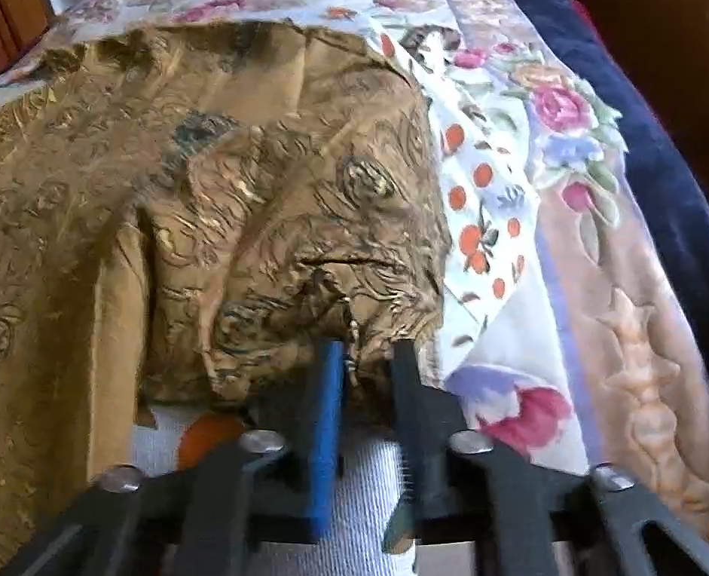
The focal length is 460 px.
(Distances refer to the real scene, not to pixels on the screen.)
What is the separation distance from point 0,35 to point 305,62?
4.381ft

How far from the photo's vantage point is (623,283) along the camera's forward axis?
18.55 inches

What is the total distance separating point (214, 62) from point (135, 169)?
9.9 centimetres

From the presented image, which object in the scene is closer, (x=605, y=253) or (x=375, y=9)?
(x=605, y=253)

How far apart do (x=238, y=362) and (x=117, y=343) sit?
0.038m

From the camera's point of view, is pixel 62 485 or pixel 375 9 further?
pixel 375 9

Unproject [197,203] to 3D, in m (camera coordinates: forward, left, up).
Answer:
(0.151, 0.054, 0.028)

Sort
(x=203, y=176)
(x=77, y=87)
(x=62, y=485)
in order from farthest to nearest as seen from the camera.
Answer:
(x=77, y=87) > (x=203, y=176) > (x=62, y=485)

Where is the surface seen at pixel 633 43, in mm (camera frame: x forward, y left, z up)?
(1182, -921, 779)

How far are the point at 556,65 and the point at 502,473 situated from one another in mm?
804

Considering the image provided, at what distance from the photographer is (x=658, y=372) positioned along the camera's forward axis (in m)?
0.415

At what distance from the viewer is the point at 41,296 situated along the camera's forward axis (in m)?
0.153

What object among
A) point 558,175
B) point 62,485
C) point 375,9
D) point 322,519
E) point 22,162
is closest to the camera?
point 322,519

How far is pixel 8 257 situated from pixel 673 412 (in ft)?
1.777

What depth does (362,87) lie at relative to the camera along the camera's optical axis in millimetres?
199

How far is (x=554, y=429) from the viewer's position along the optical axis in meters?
0.395

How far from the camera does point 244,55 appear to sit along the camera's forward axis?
0.786 feet

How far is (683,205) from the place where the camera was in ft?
1.681

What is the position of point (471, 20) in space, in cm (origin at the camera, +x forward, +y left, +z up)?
(79.7, -23.1, 52.3)

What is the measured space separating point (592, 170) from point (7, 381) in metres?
0.637

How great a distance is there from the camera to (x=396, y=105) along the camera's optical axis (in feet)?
0.627

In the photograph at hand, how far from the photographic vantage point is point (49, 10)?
1.592m

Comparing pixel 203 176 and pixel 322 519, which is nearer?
pixel 322 519
